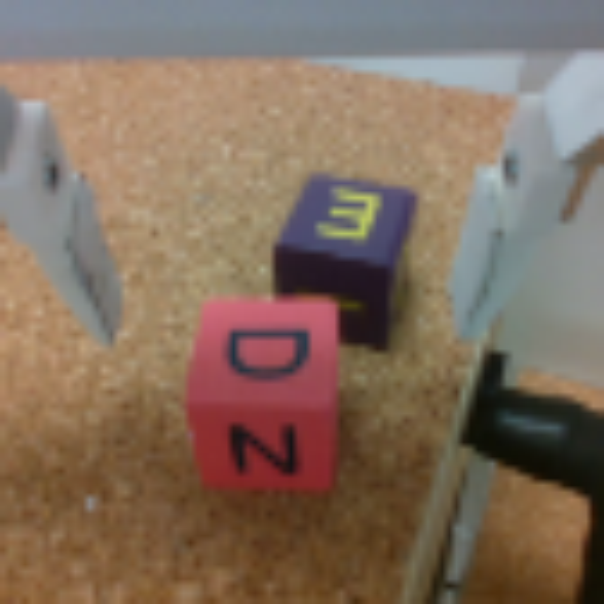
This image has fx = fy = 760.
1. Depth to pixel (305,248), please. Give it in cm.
Depth: 20.7cm.
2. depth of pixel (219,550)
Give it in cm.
Maybe 18.3cm.
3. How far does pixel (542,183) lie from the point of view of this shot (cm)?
Somewhere near 15.2cm.
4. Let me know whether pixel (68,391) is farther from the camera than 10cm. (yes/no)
Yes
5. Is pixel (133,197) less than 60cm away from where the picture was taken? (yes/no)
Yes
